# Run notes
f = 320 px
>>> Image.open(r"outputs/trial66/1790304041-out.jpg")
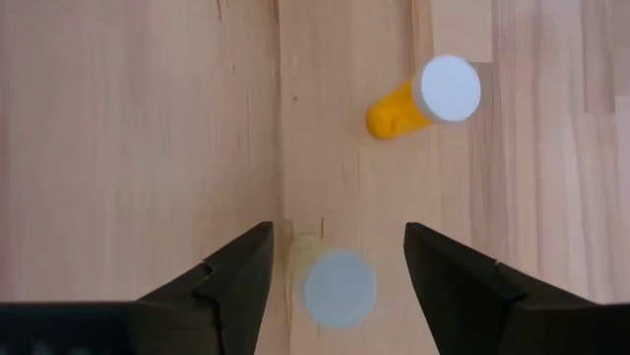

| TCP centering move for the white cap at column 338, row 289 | Left 1 mm and down 17 mm. |
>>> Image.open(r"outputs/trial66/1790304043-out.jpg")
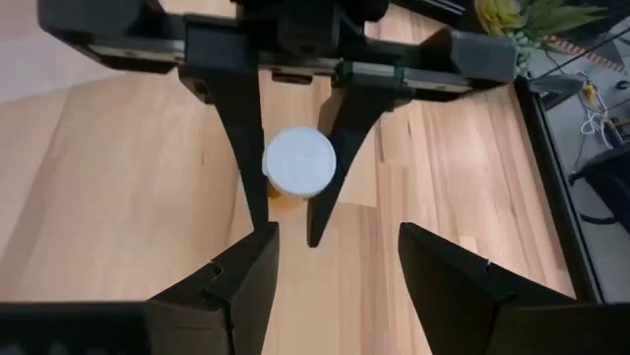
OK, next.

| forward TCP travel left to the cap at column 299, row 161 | 13 mm. |
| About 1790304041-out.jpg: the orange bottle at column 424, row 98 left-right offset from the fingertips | Right 31 mm. |
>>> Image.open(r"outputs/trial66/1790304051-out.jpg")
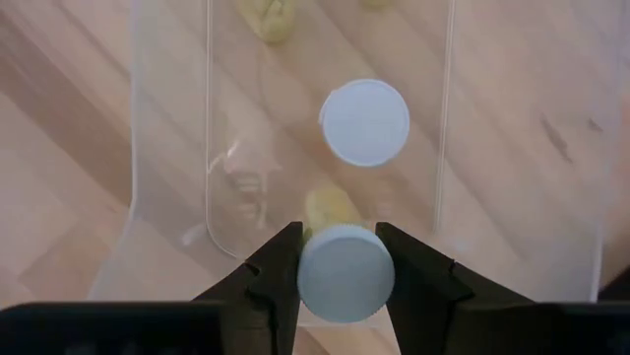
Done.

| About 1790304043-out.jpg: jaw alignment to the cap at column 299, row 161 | Left 15 mm and up 22 mm. |
